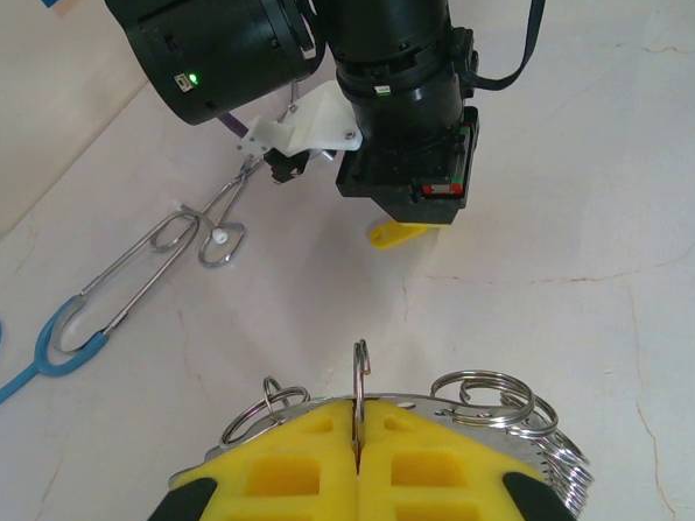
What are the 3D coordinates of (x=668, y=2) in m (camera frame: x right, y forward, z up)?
(0.288, 0.402, 0.231)

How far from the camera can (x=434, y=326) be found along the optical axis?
285mm

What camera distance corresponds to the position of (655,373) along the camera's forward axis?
0.755ft

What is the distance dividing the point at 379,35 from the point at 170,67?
0.272 feet

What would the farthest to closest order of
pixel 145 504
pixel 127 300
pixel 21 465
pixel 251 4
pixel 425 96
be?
pixel 127 300 > pixel 21 465 > pixel 145 504 > pixel 425 96 > pixel 251 4

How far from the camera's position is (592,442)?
0.727 feet

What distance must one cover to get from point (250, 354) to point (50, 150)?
0.463m

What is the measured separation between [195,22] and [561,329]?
0.237m

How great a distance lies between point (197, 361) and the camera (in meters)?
0.326

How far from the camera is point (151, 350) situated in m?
0.346

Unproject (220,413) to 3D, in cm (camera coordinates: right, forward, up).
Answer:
(-8.1, 29.6, -9.8)

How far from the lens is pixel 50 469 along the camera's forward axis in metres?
0.310

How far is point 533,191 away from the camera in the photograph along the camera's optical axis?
0.323m

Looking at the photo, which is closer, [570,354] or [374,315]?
[570,354]

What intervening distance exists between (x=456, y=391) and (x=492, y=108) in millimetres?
250

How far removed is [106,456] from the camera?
0.303 m

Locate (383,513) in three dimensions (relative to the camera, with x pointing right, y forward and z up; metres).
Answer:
(0.005, 0.058, -0.032)

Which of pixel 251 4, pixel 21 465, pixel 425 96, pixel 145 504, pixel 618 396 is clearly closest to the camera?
pixel 251 4

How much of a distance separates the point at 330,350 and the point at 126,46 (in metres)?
0.605

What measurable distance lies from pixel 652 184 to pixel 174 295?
14.13 inches

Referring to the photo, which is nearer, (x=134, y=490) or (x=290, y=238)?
(x=134, y=490)

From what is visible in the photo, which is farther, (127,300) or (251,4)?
(127,300)

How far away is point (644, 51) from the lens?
1.225ft
